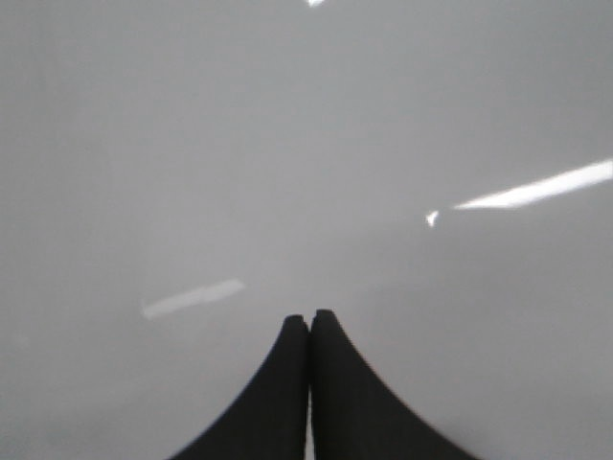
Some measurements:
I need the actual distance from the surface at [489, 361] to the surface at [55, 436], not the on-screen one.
Approx. 24.4 centimetres.

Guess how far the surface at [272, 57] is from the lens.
Approx. 22.6 centimetres.

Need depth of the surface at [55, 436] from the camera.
Approx. 27.3 centimetres.

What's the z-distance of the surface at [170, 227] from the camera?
Approx. 24.6 centimetres.

